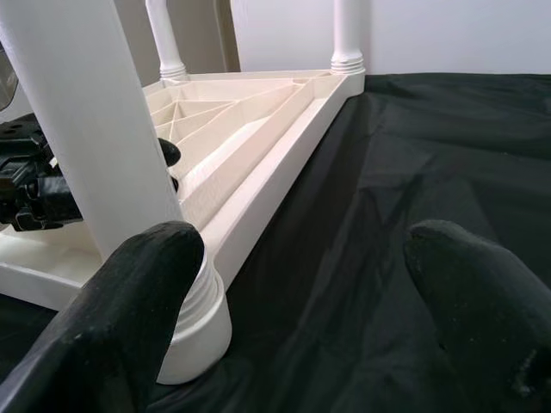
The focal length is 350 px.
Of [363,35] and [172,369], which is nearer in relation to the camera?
[172,369]

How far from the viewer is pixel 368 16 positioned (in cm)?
53.3

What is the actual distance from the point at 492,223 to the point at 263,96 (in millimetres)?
344

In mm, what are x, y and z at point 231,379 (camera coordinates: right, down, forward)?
(-22, 89, 173)

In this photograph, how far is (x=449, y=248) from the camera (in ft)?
0.264

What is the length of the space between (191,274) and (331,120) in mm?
397

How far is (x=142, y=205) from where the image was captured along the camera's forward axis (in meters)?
0.126

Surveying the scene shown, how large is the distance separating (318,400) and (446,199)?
19.6 cm

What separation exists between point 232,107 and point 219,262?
1.025 feet

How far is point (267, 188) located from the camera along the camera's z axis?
0.269 m

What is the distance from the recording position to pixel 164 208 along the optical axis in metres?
0.134

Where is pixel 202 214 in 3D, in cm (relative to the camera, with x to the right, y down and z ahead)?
(-4.6, 0.9, 22.6)

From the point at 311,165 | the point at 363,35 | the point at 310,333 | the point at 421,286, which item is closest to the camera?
the point at 421,286

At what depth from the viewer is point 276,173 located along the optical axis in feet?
0.935

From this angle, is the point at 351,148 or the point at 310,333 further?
the point at 351,148

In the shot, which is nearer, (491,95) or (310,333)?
(310,333)

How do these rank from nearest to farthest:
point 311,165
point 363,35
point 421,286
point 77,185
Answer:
point 421,286 < point 77,185 < point 311,165 < point 363,35

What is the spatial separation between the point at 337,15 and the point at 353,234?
1.320 ft

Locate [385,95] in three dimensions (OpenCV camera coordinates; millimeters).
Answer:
(181, -172, 572)

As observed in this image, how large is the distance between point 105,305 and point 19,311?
215 millimetres

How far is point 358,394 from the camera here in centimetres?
16.0

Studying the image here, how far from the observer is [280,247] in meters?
0.260

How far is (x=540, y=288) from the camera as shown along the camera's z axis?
64 mm
